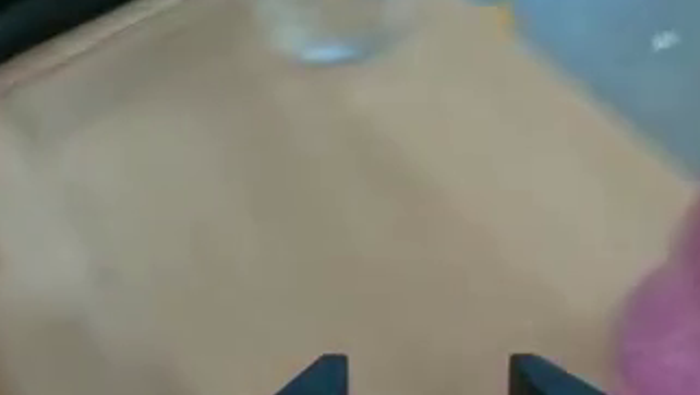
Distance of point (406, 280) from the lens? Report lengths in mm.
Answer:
252
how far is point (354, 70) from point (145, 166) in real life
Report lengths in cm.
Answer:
9.7
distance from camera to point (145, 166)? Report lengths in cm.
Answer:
29.1
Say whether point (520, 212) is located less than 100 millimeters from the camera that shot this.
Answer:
No
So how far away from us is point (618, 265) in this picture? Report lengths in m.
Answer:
0.248
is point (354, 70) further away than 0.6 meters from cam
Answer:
No
